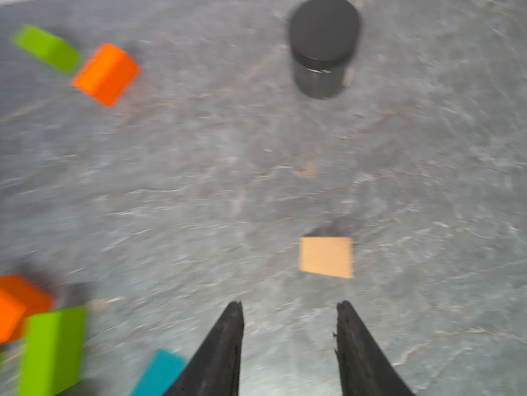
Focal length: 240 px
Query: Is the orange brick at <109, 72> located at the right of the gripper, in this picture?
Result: No
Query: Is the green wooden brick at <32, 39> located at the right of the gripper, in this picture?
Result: No
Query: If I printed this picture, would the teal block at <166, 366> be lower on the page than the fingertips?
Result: Yes
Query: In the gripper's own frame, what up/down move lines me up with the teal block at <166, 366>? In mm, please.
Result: down: 148
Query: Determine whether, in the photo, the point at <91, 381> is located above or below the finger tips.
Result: Below
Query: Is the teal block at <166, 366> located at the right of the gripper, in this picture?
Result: No
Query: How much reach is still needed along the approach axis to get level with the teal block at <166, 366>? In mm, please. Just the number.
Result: 61
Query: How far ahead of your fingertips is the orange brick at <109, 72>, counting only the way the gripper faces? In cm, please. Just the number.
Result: 24.4
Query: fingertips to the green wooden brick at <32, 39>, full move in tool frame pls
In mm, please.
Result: left: 325 / up: 100 / forward: 283
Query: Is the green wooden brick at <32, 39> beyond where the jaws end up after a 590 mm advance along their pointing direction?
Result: No
